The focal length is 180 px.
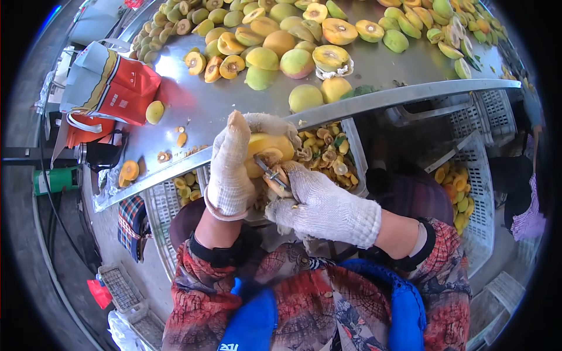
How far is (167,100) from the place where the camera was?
1.357 ft

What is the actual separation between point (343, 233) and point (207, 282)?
7.76 inches

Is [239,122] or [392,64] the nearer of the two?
[239,122]

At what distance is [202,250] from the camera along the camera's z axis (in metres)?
0.210

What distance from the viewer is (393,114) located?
0.427m

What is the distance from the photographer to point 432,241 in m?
0.146

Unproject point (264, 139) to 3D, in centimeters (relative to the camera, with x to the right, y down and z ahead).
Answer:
(-1.2, -3.4, 17.6)

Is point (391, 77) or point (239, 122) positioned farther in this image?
point (391, 77)

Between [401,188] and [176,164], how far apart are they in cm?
46.2

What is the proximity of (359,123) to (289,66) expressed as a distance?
1.322 feet

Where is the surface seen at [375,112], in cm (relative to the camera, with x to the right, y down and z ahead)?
(36.0, -22.2, 55.2)

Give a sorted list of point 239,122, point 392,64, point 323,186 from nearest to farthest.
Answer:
point 239,122 < point 323,186 < point 392,64

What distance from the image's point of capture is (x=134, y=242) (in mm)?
648

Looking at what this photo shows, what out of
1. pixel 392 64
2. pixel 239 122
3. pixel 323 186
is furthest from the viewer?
pixel 392 64

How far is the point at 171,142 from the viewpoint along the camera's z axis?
0.392 m

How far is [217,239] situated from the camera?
0.207m

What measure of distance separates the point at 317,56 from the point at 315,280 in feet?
1.216

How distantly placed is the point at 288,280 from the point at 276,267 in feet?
0.345

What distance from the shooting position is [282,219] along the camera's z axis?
0.189 m

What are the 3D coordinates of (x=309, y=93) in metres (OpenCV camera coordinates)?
(0.054, -0.136, 0.277)

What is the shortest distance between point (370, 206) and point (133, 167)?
0.567 meters

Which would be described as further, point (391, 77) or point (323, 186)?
point (391, 77)

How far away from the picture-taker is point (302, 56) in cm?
26.3
